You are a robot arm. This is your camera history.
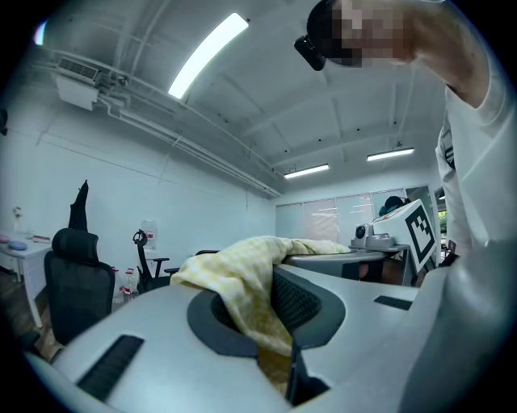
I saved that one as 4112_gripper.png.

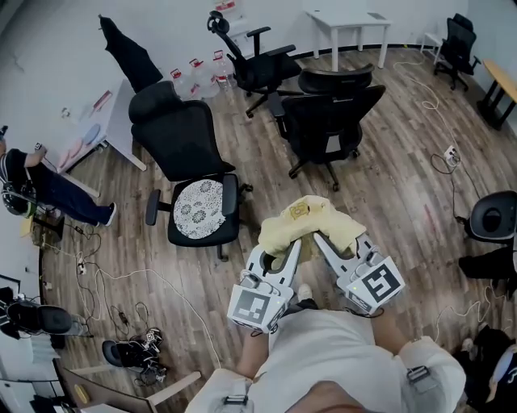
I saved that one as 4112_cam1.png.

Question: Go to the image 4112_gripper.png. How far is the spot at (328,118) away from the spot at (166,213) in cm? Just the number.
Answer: 390

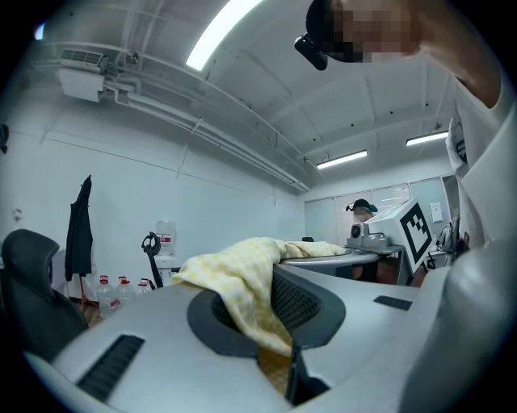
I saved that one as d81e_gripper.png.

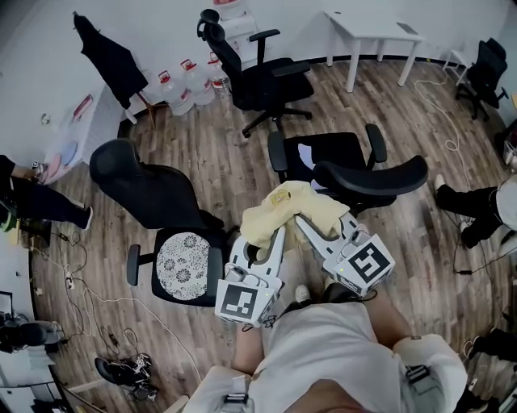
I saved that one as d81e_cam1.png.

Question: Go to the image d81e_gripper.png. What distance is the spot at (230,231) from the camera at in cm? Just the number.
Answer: 224

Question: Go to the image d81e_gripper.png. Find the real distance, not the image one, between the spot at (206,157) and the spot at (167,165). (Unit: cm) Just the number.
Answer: 71

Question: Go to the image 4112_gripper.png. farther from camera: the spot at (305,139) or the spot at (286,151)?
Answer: spot at (286,151)

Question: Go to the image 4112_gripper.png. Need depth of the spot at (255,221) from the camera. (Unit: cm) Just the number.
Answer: 396

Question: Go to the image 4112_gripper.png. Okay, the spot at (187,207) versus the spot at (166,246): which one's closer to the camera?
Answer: spot at (166,246)

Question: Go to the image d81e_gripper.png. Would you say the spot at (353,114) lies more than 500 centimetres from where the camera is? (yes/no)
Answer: No.

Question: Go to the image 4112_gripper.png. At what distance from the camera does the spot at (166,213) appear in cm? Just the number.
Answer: 192

